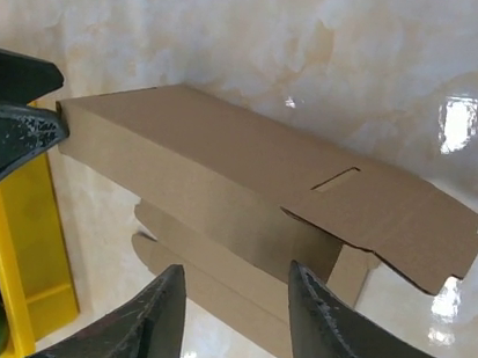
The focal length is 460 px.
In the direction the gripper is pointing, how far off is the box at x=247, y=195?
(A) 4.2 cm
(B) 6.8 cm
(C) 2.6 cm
(C) 2.6 cm
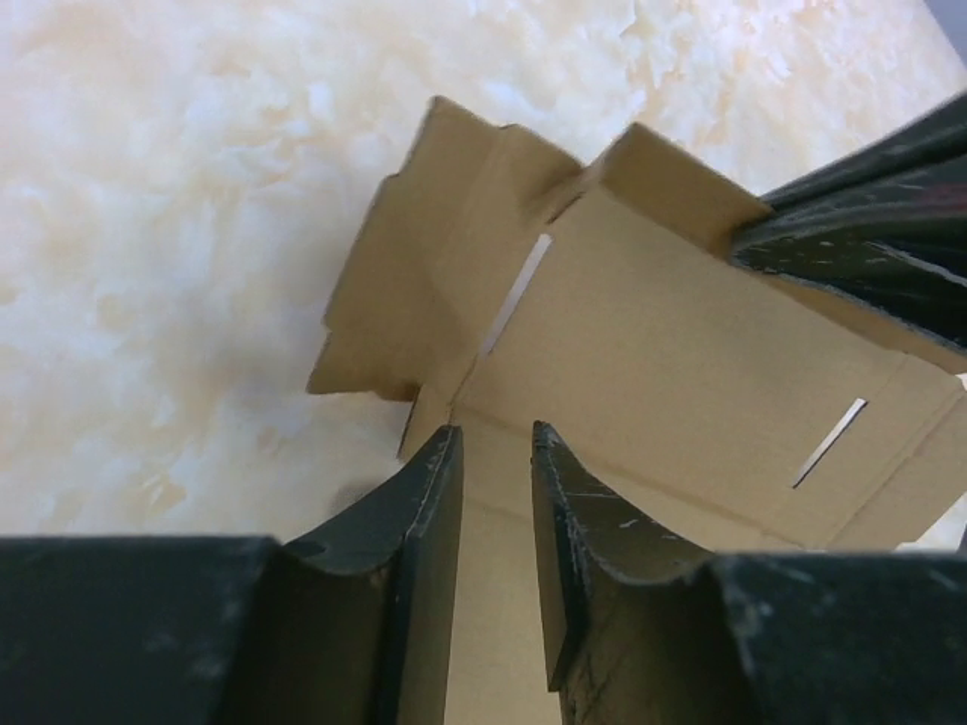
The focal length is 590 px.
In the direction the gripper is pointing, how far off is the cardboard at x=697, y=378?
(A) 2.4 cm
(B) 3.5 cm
(B) 3.5 cm
